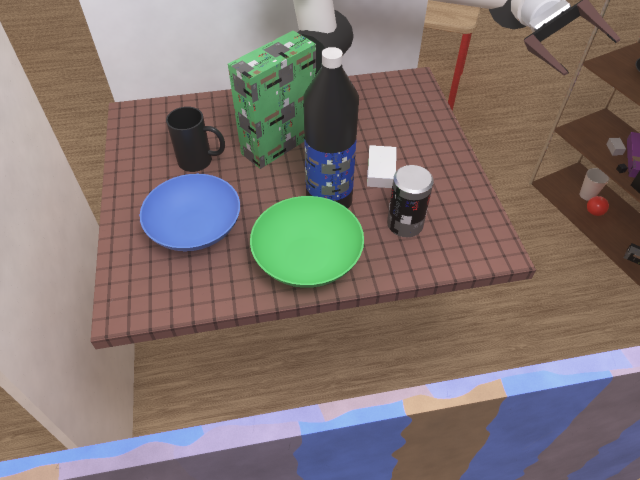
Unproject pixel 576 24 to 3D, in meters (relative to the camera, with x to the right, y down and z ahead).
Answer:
(1.345, -1.130, 2.914)

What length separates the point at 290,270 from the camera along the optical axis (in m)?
0.945

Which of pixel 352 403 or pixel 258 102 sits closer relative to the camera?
pixel 352 403

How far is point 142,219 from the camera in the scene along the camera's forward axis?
96.4cm

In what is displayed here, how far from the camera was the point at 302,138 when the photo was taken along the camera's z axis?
3.751 ft

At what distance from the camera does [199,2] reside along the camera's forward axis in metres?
1.199

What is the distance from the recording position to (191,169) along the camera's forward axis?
1094 millimetres

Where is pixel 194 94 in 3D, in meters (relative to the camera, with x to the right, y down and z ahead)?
(-0.283, -0.328, 1.254)

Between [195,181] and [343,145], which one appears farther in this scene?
[195,181]

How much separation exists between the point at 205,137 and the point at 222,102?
0.203 metres

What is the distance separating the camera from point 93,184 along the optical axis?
86.10 inches

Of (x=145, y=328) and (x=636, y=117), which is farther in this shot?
(x=636, y=117)

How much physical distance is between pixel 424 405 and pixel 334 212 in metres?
0.608

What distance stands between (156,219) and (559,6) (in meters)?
0.802

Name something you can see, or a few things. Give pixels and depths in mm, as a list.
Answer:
- can [409, 200]: 915 mm

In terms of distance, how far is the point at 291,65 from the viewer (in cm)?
99.2

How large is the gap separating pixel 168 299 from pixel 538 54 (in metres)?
0.752

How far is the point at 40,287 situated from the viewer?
1.072 meters
